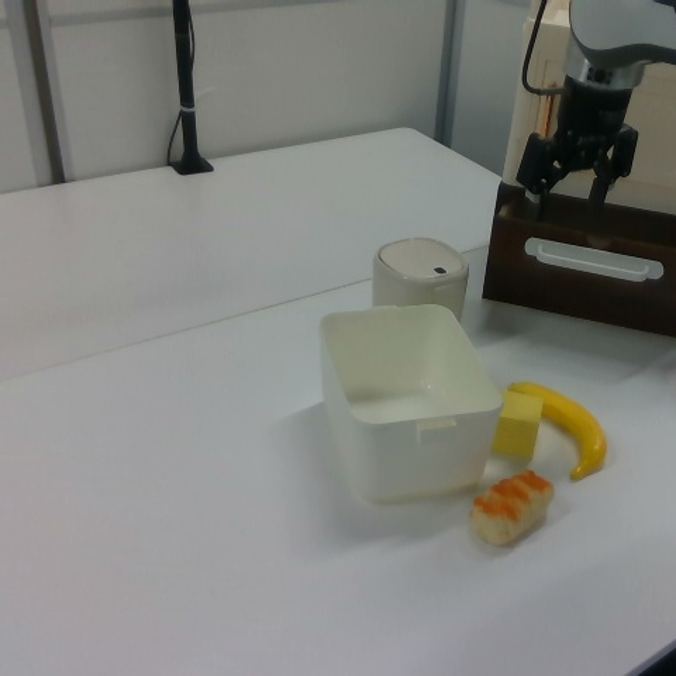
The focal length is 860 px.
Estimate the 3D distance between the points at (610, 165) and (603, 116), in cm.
8.9
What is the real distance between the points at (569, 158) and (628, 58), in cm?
21.8
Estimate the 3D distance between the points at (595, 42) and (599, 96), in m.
0.154
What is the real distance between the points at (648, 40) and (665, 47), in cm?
1.7
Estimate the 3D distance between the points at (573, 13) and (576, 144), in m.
0.208
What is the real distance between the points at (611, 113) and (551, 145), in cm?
7.3
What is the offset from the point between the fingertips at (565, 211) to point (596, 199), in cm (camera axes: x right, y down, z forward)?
4.0, -1.7, 1.1
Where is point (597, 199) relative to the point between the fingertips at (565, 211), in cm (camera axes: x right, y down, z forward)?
4.1, -1.7, 0.9
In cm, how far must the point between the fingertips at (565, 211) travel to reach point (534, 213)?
5.5
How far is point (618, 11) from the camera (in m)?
0.733
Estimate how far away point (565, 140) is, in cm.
95.1
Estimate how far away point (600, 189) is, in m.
1.036
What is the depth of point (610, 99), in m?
0.912
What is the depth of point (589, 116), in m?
0.924
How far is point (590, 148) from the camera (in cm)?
97.6
